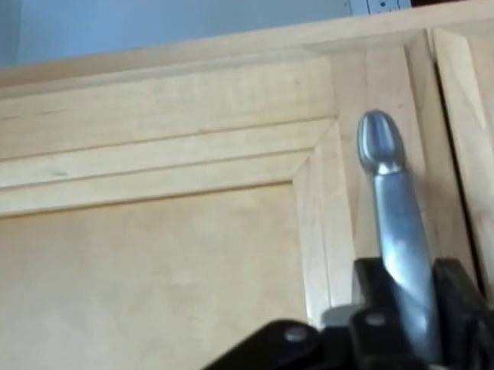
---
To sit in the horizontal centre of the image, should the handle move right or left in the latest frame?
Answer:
left
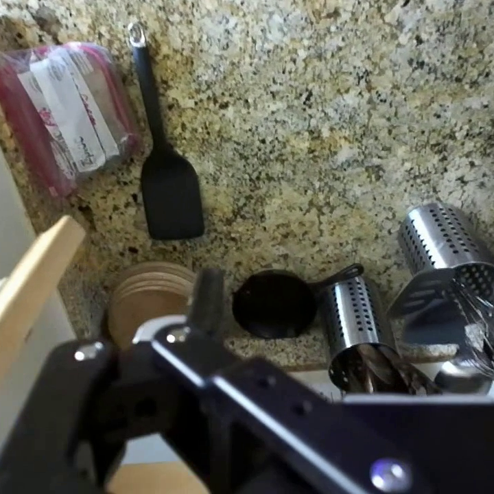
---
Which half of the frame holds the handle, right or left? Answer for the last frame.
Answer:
left
